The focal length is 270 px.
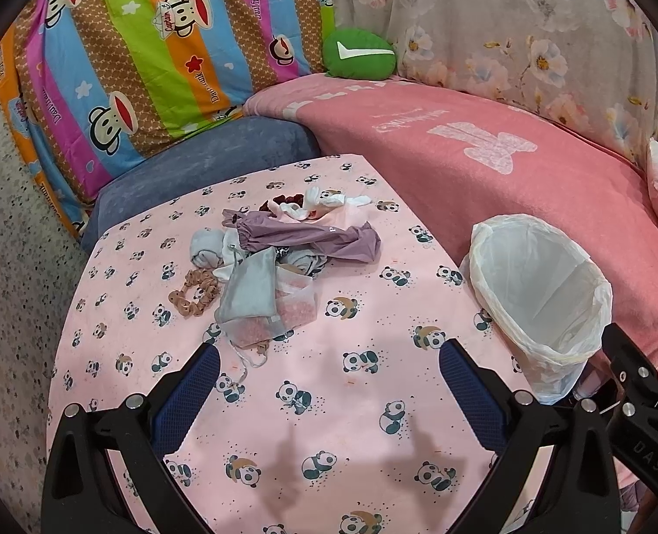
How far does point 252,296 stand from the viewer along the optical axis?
0.837 feet

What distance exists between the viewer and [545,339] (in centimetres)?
35.8

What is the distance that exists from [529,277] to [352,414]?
0.398 m

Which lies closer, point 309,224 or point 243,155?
point 309,224

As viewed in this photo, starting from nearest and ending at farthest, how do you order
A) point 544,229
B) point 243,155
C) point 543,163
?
point 544,229 < point 543,163 < point 243,155

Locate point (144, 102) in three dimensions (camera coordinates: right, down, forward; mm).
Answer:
(-628, -561, 622)

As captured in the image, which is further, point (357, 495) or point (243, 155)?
point (243, 155)

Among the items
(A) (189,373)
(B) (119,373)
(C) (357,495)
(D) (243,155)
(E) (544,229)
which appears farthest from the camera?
(D) (243,155)

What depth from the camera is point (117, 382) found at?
0.241m

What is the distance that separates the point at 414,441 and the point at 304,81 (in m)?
1.229

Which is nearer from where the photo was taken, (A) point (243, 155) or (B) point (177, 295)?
(B) point (177, 295)

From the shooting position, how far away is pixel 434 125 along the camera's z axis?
1.764 feet

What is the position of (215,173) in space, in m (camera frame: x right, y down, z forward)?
(-0.303, -0.249, 0.642)

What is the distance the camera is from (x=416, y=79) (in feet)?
3.176

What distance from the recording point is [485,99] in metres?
0.740

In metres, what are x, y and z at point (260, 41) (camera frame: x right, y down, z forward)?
(-0.269, -0.882, 0.746)

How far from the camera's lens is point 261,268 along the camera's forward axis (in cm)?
26.5

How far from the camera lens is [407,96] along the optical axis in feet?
2.429

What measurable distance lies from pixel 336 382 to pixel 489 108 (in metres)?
0.933

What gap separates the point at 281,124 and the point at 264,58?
0.395 metres

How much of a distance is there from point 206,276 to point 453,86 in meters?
1.171

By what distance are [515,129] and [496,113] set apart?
0.137 metres

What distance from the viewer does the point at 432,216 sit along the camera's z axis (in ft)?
1.714
